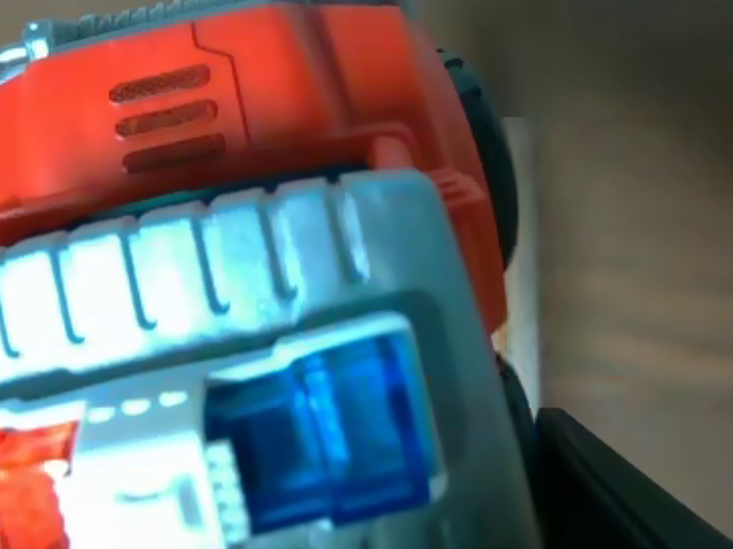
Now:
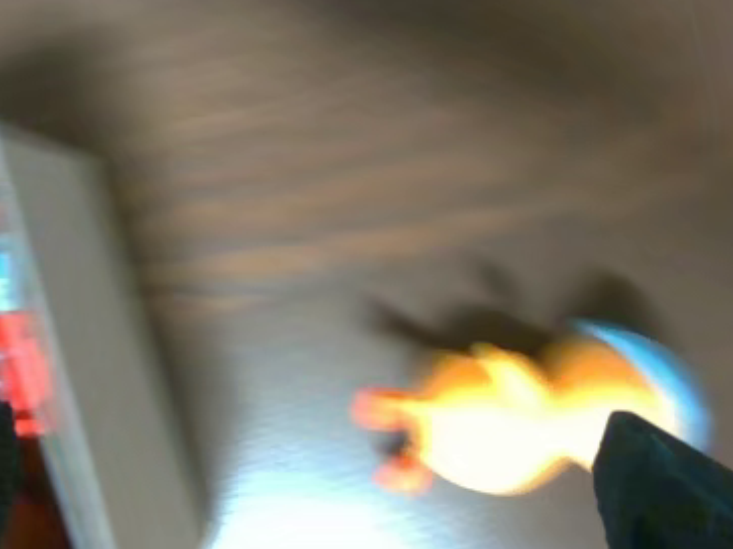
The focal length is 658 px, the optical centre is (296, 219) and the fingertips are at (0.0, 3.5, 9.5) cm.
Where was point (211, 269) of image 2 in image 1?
[598, 343]
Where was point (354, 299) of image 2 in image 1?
out of view
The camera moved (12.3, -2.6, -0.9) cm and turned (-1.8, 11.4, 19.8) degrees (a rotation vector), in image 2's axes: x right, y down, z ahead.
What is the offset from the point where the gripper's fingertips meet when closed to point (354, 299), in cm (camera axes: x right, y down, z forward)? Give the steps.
Same point in image 1: out of view, so can't triangulate
Depth by eye ≈ 29.3 cm
Right of the camera = (x - centre x) · depth / focal length = (354 - 296) · 29.3 / 658 = 2.6 cm
Down from the camera = (y - centre y) · depth / focal length = (299 - 219) · 29.3 / 658 = 3.6 cm
Offset = (right, down, depth) - fingertips = (2.6, 3.6, 29.3) - (0.0, 3.5, 9.5) = (2.6, 0.1, 19.8) cm
Between the fingers? no
